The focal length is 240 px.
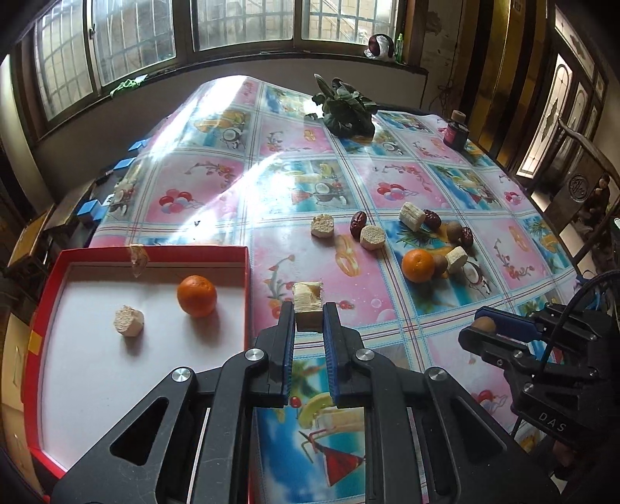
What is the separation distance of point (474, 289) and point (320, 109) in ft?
1.636

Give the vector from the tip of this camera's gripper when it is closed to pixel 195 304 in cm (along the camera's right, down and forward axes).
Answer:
(-8.9, 0.6, 4.2)

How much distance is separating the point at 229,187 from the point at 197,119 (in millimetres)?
179

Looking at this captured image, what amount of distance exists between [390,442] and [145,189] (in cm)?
36.2

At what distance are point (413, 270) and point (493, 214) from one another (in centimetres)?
24.2

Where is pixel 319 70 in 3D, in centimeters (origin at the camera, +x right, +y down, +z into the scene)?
(6.4, -95.3, 98.1)

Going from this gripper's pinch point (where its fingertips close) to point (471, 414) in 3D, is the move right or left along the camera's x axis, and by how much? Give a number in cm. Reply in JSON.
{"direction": "right", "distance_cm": 4.9}

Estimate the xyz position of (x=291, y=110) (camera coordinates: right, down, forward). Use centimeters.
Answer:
(-3.5, -31.2, 45.6)

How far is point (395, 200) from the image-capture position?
0.996 ft

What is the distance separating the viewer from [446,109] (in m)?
1.162

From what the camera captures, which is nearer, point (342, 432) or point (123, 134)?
point (342, 432)

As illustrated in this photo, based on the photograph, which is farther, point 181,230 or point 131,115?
point 131,115

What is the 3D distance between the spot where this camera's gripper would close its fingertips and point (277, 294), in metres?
0.088

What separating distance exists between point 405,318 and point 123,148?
1.620 m

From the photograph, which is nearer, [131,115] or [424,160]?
[424,160]

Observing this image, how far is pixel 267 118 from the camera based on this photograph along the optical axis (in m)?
0.414

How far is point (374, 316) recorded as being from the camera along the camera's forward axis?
0.202 m

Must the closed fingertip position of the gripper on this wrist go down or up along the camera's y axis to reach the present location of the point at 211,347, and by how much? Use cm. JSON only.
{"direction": "down", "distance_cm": 4.2}

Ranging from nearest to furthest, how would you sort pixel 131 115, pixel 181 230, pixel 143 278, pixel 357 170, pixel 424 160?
1. pixel 143 278
2. pixel 181 230
3. pixel 357 170
4. pixel 424 160
5. pixel 131 115

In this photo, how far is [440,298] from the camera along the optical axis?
0.702 feet

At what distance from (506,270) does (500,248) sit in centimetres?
4.0

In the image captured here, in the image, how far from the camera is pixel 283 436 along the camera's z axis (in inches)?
5.40

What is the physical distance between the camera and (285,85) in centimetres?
102.2

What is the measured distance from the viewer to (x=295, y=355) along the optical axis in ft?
0.588

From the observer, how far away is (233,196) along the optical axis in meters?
0.302

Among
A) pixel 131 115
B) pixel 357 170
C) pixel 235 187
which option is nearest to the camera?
pixel 235 187

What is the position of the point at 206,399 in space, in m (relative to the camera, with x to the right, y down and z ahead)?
(-0.034, 0.049, 0.064)
